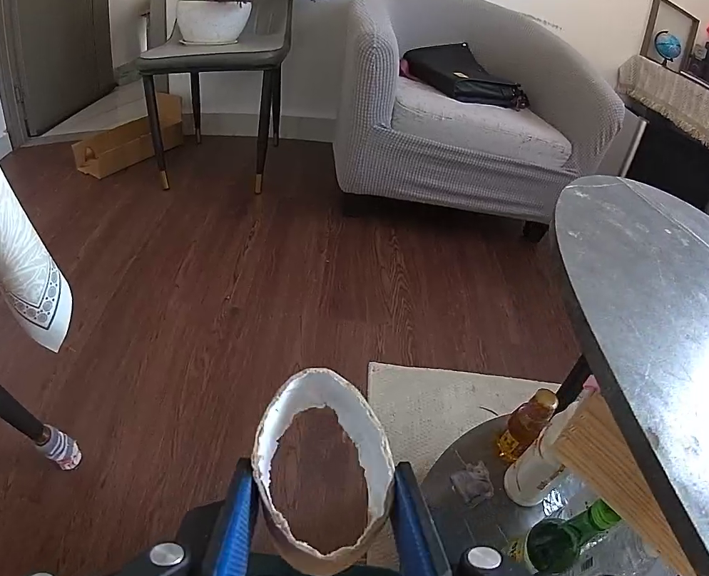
Is point (90, 362) nearer the camera than point (122, 490), or is it the reverse? Answer in a sentence.
Between point (90, 362) and point (122, 490), the one more in the foreground is point (122, 490).
Who is nearer to the camera, point (357, 265) or point (245, 178)? Answer in a sentence.
Looking at point (357, 265) and point (245, 178), the camera sits closer to point (357, 265).
What's the 3D distance point (357, 265) to point (558, 103)? Answer in a sentence.
Measured point to point, point (357, 265) and point (558, 103) are 0.744 m apart.
